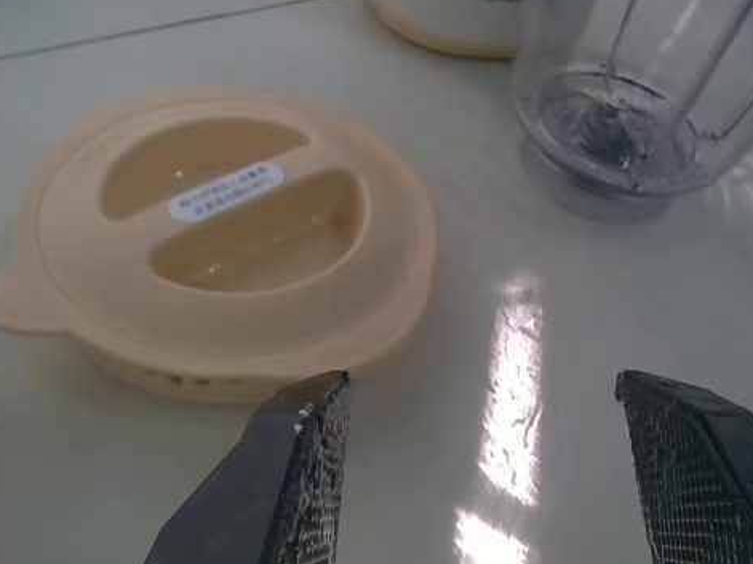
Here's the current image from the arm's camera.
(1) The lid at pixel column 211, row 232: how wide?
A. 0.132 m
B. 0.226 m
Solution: A
